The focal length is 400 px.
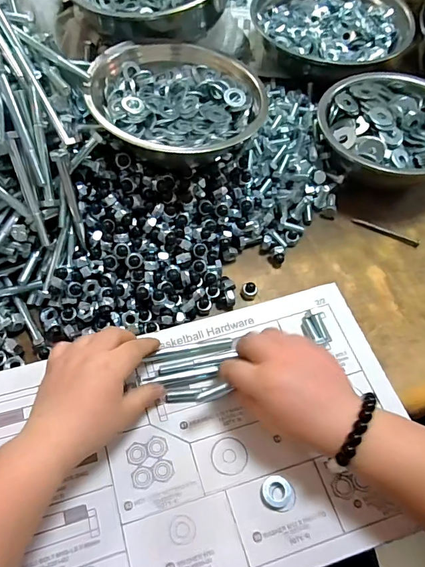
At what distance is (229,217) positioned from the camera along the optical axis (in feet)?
1.469

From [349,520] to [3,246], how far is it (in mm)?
394

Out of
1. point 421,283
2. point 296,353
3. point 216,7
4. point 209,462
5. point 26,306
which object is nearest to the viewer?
point 296,353

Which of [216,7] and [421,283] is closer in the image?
[421,283]

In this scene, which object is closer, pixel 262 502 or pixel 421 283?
pixel 262 502

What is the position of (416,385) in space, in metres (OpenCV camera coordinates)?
(0.196, 0.099, 0.397)

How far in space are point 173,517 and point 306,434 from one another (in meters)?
0.130

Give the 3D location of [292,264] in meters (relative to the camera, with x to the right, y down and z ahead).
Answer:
(0.090, -0.021, 0.463)

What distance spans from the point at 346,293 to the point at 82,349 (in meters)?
0.284

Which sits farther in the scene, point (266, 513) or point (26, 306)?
point (26, 306)

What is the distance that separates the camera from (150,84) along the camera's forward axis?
0.449 meters

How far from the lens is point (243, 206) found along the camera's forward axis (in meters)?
0.450

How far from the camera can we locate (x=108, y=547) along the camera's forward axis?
0.300 meters

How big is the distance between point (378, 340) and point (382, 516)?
0.164 metres

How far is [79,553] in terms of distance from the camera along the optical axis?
0.297m

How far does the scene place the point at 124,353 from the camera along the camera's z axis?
318mm

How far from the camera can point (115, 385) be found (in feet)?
1.005

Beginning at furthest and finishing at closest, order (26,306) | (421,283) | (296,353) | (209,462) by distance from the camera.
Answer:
(421,283)
(26,306)
(209,462)
(296,353)

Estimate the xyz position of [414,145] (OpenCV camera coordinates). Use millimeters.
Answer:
(231, -158, 484)

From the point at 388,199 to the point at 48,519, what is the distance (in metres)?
0.497

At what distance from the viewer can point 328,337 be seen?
1.321 ft

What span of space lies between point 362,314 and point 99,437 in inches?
11.61

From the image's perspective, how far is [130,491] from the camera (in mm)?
322
